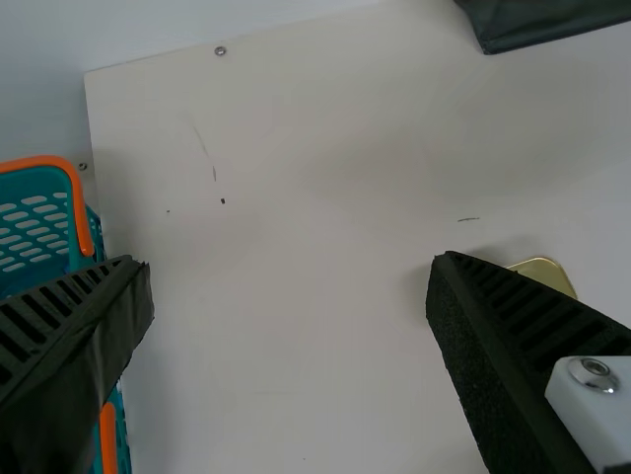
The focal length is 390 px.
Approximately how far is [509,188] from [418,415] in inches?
9.91

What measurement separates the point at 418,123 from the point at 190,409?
0.378 m

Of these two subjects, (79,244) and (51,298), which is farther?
(79,244)

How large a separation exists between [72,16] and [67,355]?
47.4 cm

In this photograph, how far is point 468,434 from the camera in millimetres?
329

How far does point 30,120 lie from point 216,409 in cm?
45.6

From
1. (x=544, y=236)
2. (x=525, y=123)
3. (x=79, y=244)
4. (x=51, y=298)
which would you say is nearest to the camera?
(x=51, y=298)

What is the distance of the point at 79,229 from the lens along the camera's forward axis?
32.8 centimetres

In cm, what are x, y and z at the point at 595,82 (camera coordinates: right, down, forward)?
(34.0, -18.0, 46.3)

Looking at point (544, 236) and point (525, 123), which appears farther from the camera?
point (525, 123)

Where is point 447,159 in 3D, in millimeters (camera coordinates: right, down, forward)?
(146, -79, 426)

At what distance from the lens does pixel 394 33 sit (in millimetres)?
494

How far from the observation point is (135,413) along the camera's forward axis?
337mm

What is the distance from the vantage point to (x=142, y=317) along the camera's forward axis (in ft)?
0.358

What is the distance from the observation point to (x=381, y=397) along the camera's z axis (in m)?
0.340

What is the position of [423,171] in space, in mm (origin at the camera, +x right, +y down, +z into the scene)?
(118, -65, 421)

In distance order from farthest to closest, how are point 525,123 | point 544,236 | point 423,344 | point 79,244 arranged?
point 525,123
point 544,236
point 423,344
point 79,244

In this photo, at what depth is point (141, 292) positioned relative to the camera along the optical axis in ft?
0.356

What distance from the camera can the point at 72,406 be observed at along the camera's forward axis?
0.075 meters

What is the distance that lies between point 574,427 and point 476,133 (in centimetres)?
42.8

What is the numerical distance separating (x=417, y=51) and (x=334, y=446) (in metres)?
0.453

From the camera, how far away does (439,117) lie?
0.447 m
